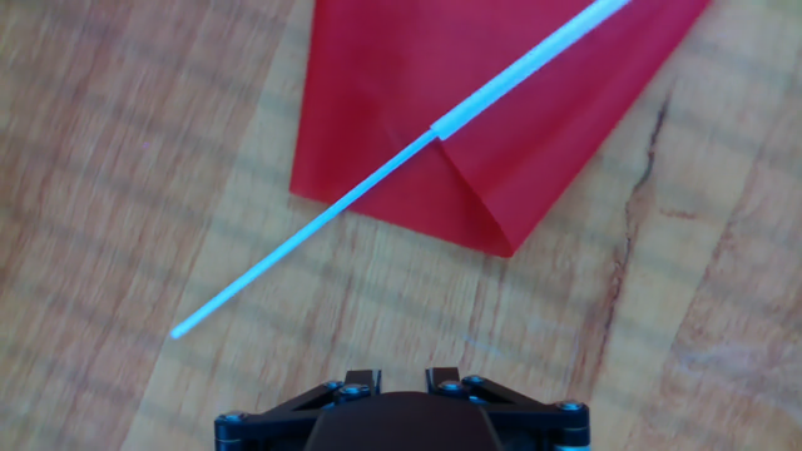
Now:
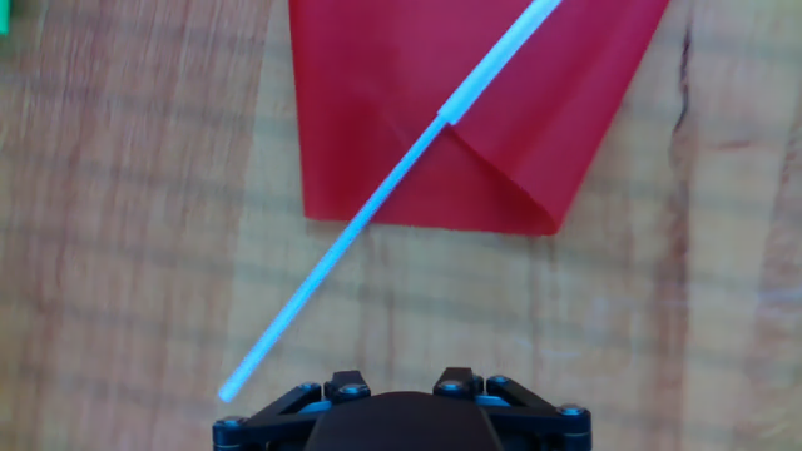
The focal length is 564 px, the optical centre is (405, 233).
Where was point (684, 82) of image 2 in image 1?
[653, 148]
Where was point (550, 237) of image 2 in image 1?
[505, 259]
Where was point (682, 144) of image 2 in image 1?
[637, 204]
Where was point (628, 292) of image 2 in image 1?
[560, 322]
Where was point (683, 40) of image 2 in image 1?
[660, 111]
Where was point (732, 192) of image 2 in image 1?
[670, 255]
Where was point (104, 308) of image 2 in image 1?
[82, 232]
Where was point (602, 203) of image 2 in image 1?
[555, 239]
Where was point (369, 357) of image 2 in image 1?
[317, 328]
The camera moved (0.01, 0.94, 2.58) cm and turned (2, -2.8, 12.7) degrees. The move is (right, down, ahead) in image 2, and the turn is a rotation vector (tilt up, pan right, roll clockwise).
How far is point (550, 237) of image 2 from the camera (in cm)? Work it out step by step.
Match in image 1: (505, 259)
Lens distortion: small
Without the rotation = (505, 259) rotated by (-2, 2.8, -12.7) degrees = (539, 253)
Parallax in y = 253 - 237 = 16 px
Pixels from centre = 253 - 233 = 20 px
Depth = (focal length * move down - pixels from centre * move ahead) / parallax = (564 * 0.94 - 20 * 2.58) / 16 = (530.16 - 51.6) / 16 = 478.56 / 16 = 29.9 cm
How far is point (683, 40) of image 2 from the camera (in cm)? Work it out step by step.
Match in image 1: (660, 111)
Lens distortion: small
Without the rotation = (660, 111) rotated by (-2, 2.8, -12.7) degrees = (660, 72)
Parallax in y = 72 - 40 = 32 px
Pixels from centre = 72 - 233 = -161 px
Depth = (focal length * move down - pixels from centre * move ahead) / parallax = (564 * 0.94 - (-161) * 2.58) / 32 = (530.16 - (-415.38)) / 32 = 945.54 / 32 = 29.5 cm
